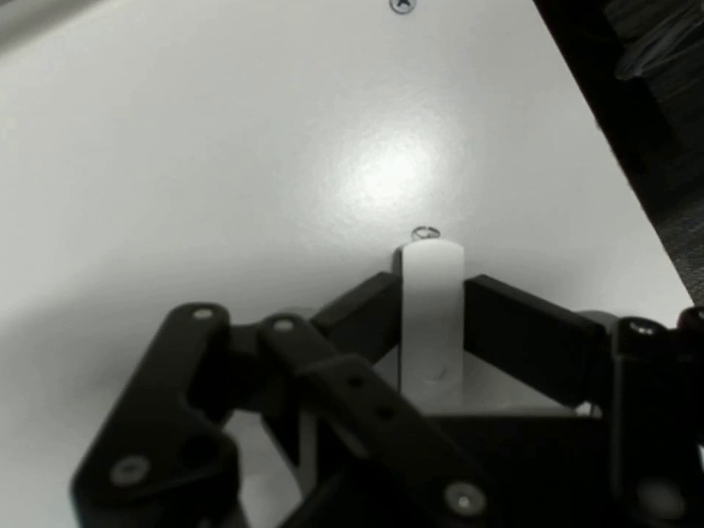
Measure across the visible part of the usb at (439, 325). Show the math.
True size ~ 1.9 cm
Opposite edges: (401, 325), (463, 325)
Size in pixels = 463 - 401 = 62 px
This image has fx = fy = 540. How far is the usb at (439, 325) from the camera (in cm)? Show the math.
Distance = focal length * true size / size in pixels = 540 * 1.9 / 62 = 16.5 cm
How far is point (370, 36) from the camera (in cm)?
18.1
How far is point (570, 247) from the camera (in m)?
0.177
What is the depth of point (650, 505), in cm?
6.7
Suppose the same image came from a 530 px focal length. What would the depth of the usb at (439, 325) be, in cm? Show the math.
Distance = focal length * true size / size in pixels = 530 * 1.9 / 62 = 16.2 cm
